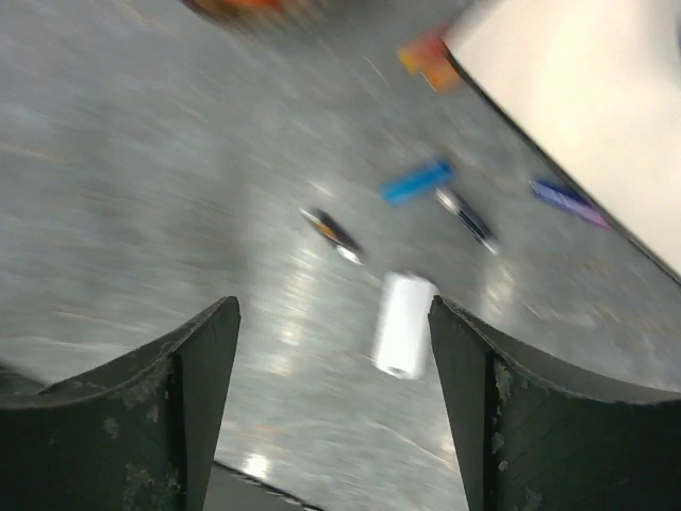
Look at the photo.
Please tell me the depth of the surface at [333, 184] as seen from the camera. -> 0.26m
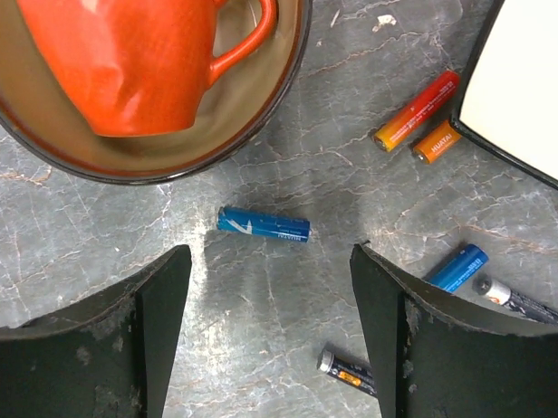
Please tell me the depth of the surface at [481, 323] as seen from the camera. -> 0.07m
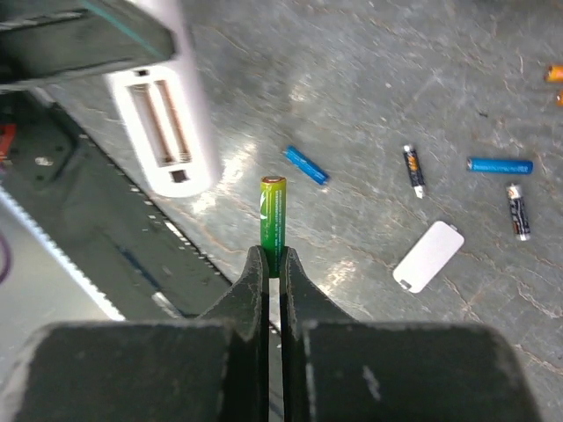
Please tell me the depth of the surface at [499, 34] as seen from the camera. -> 0.25m
